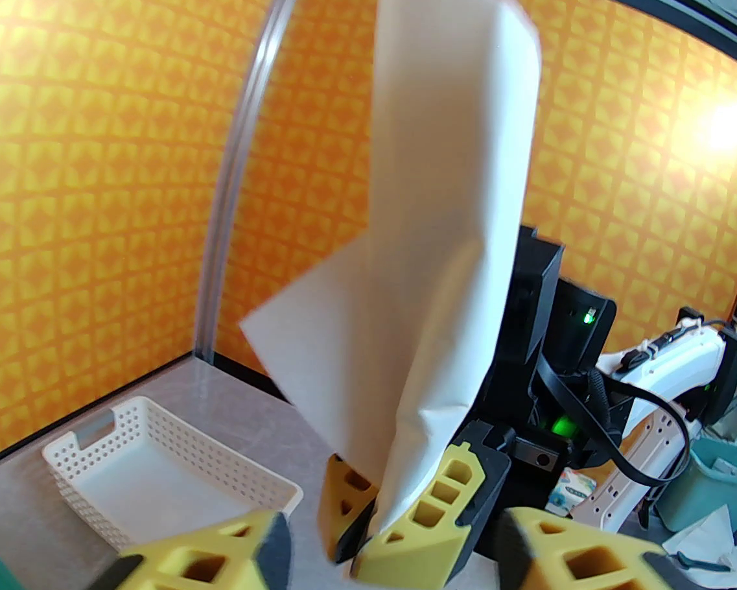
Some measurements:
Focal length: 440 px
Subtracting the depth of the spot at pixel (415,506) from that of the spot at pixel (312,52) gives 0.59 meters.
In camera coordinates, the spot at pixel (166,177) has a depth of 0.68 meters.
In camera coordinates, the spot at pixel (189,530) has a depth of 0.46 meters.
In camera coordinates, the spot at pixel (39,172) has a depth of 0.43 meters.
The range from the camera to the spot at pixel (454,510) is 0.14 meters.
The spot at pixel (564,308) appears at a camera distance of 0.23 meters.
